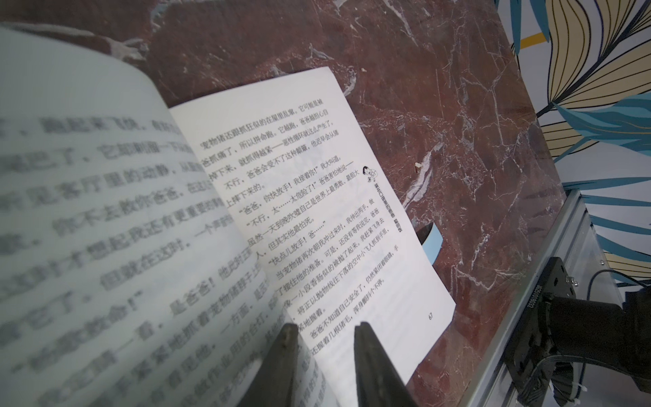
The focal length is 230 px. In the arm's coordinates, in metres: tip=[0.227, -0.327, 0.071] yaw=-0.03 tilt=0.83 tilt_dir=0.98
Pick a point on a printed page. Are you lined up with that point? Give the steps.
Printed page: pixel (274, 136)
Where the gripper would land, going straight down: (286, 309)
Gap right in the picture ≈ -0.012 m
Gap up in the picture ≈ 0.100 m
Picture right, in the arm's axes = (cos(yaw), sin(yaw)) = (cos(-0.03), sin(-0.03)) = (1.000, -0.030)
Picture up, in the arm's axes = (-sin(yaw), cos(yaw)) = (0.030, 1.000)
Move = gap right · picture right + gap up · picture up = -0.012 · (1.000, -0.030) + 0.100 · (0.030, 1.000) = (-0.009, 0.100) m
Target = tip + move = (0.227, -0.327) + (-0.009, 0.100) = (0.218, -0.227) m
Distance to move = √((-0.009)² + 0.100²) = 0.100 m
Lined up (within 0.02 m)? 0.100 ≥ 0.02, so no
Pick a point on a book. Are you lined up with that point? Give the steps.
Book: pixel (245, 180)
Where the gripper would land, going straight down: (286, 309)
Gap right in the picture ≈ -0.028 m
Gap up in the picture ≈ 0.069 m
Picture right, in the arm's axes = (cos(yaw), sin(yaw)) = (cos(-0.03), sin(-0.03)) = (1.000, -0.030)
Picture up, in the arm's axes = (-sin(yaw), cos(yaw)) = (0.030, 1.000)
Move = gap right · picture right + gap up · picture up = -0.028 · (1.000, -0.030) + 0.069 · (0.030, 1.000) = (-0.026, 0.070) m
Target = tip + move = (0.227, -0.327) + (-0.026, 0.070) = (0.201, -0.257) m
Distance to move = √((-0.026)² + 0.070²) = 0.075 m
Lined up (within 0.02 m)? 0.075 ≥ 0.02, so no
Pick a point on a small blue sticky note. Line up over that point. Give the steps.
Small blue sticky note: pixel (432, 243)
Where the gripper would land, going straight down: (286, 309)
Gap right in the picture ≈ 0.151 m
Gap up in the picture ≈ 0.039 m
Picture right, in the arm's axes = (cos(yaw), sin(yaw)) = (cos(-0.03), sin(-0.03)) = (1.000, -0.030)
Picture up, in the arm's axes = (-sin(yaw), cos(yaw)) = (0.030, 1.000)
Move = gap right · picture right + gap up · picture up = 0.151 · (1.000, -0.030) + 0.039 · (0.030, 1.000) = (0.152, 0.034) m
Target = tip + move = (0.227, -0.327) + (0.152, 0.034) = (0.379, -0.293) m
Distance to move = √(0.152² + 0.034²) = 0.156 m
Lined up to begin with (within 0.02 m)? 0.156 ≥ 0.02, so no
